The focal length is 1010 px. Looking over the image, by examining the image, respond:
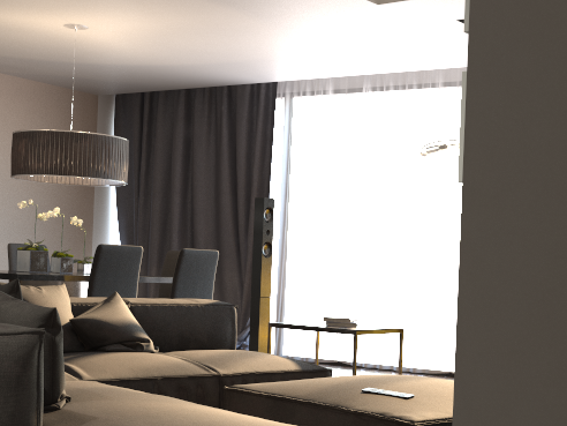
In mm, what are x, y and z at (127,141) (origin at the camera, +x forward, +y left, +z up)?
(7248, 1097, 500)

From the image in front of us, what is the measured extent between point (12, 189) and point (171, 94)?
182 cm

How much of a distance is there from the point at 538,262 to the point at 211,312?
4.79m

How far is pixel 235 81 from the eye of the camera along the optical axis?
30.0ft

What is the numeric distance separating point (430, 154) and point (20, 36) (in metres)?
3.21

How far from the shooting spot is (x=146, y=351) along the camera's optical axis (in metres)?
4.75

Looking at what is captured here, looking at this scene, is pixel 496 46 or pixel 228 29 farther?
pixel 228 29

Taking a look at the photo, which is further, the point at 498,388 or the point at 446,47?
the point at 446,47

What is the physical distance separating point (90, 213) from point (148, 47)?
278 cm

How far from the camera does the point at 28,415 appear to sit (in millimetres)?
2730

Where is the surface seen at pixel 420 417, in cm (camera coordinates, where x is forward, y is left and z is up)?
(336, -46, -69)

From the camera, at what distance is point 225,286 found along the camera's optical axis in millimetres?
9600

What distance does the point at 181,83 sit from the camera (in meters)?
9.40

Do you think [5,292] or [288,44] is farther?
[288,44]

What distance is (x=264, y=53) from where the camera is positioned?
790 cm

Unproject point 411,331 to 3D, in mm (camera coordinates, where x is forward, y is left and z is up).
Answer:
(8674, -1110, -1025)

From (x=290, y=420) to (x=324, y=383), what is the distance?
264mm

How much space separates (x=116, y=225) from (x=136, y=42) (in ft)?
10.5

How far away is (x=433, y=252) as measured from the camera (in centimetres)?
859

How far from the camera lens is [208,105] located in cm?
982

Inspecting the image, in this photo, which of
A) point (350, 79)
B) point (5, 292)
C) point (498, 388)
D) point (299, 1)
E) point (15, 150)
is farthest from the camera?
point (350, 79)

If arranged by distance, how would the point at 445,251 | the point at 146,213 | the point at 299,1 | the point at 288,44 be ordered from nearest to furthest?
the point at 299,1
the point at 288,44
the point at 445,251
the point at 146,213

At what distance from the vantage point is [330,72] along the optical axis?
27.9ft
